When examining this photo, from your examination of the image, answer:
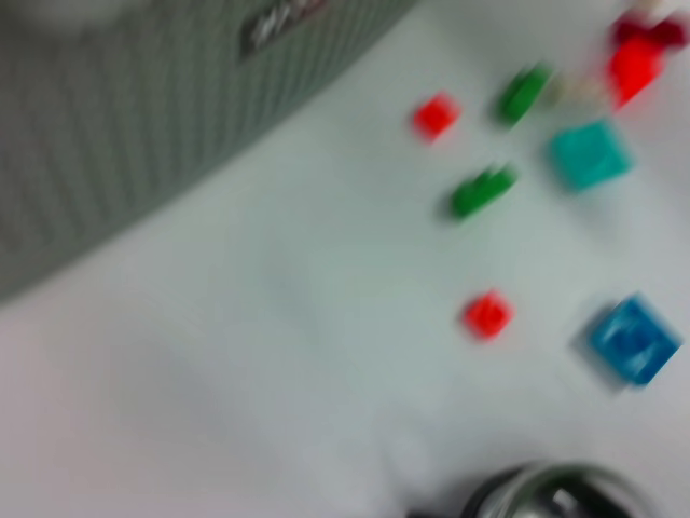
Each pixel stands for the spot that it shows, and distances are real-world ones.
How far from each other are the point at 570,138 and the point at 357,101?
10.8cm

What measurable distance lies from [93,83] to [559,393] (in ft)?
0.749

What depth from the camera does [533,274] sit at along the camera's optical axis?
0.311 meters

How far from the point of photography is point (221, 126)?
0.256m

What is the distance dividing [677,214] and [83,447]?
0.989 feet

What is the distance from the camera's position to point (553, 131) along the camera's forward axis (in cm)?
34.0

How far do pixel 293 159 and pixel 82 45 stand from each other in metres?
0.153

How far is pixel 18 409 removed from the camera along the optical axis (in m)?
0.248

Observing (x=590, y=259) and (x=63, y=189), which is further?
(x=590, y=259)

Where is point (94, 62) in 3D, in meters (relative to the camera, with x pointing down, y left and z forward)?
(-0.050, 0.060, 0.164)

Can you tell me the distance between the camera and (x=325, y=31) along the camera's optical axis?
25.8cm

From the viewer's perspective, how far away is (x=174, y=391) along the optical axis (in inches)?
10.29

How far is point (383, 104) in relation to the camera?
1.062 ft

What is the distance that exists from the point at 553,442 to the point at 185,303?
6.65 inches

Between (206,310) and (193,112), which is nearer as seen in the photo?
(193,112)

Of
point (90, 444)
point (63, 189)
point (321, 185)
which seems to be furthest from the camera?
point (321, 185)

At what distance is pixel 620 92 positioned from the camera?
0.353 meters

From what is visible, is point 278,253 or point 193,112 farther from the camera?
point 278,253

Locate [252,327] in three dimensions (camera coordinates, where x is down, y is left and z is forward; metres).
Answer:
(0.027, 0.035, 0.275)

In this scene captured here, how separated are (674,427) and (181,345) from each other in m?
0.224

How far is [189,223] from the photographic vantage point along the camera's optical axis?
284mm

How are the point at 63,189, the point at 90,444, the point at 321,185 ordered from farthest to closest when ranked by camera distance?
the point at 321,185, the point at 90,444, the point at 63,189

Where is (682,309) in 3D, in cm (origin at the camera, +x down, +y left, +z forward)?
(2.2, -16.9, 32.4)
